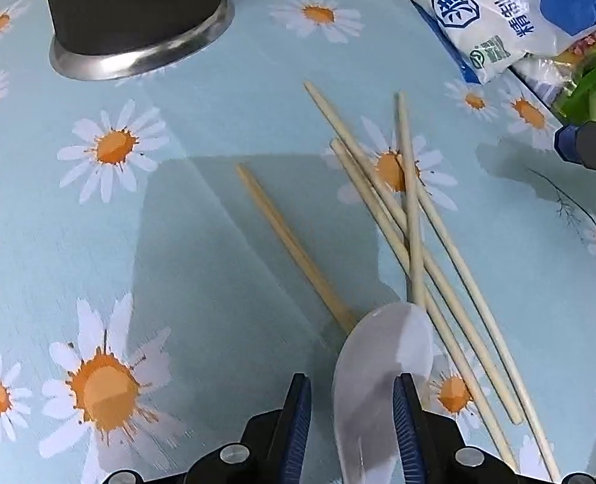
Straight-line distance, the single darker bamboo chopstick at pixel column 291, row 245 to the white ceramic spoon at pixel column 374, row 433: 7.6 cm.
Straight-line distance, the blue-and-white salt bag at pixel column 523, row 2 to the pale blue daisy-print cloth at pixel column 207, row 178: 25.0 cm.
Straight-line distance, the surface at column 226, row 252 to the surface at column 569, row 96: 27.0 cm.
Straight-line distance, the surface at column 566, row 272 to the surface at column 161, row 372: 20.3 cm.
